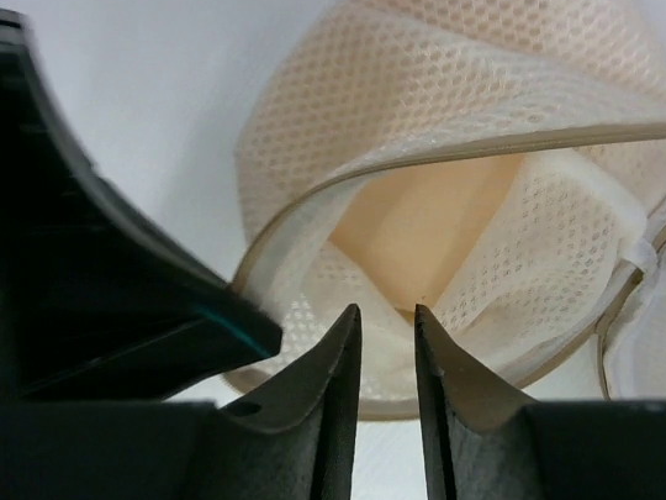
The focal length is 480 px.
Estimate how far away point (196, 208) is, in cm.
25.6
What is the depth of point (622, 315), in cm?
20.8
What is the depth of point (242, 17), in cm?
23.6
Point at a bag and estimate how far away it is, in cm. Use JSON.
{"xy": [475, 148], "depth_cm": 15.2}
